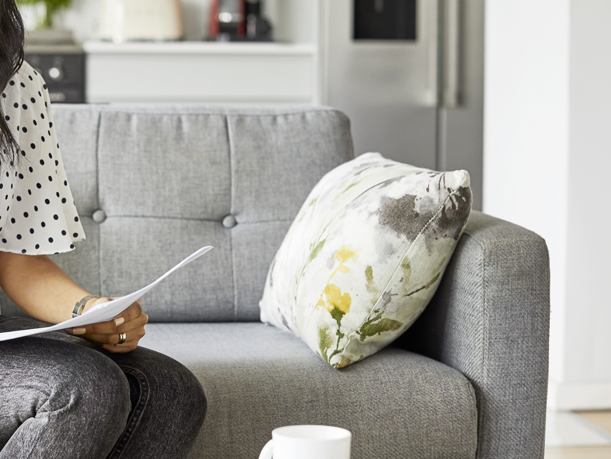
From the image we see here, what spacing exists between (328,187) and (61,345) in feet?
2.37

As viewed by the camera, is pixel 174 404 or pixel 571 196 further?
pixel 571 196

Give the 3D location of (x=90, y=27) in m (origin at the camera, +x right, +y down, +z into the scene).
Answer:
(-0.92, -0.86, 5.30)

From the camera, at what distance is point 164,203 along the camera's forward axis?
7.35 ft

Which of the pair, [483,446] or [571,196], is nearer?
[483,446]

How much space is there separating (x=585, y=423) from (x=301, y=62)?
7.24 feet

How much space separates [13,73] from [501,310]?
0.78 meters

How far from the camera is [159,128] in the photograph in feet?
7.47

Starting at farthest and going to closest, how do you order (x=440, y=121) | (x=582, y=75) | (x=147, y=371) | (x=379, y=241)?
(x=440, y=121)
(x=582, y=75)
(x=379, y=241)
(x=147, y=371)

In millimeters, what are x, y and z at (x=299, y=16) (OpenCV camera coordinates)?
(-25, -894, 5287)

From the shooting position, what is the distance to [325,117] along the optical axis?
237cm

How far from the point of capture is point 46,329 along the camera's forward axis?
1297 mm

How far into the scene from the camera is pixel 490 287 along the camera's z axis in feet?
6.13

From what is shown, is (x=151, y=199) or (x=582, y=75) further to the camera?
(x=582, y=75)

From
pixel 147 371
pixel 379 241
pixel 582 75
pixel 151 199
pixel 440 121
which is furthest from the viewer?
pixel 440 121

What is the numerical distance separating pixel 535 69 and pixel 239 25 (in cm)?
203

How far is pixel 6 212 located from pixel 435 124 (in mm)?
3628

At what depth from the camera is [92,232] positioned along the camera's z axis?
2209mm

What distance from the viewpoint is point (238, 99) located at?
4.89 meters

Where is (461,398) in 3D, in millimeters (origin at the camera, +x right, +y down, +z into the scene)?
(219, 237, 1846)

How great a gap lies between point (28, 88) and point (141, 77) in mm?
3169

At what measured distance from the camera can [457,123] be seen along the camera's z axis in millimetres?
5122

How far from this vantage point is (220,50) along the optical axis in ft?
15.8
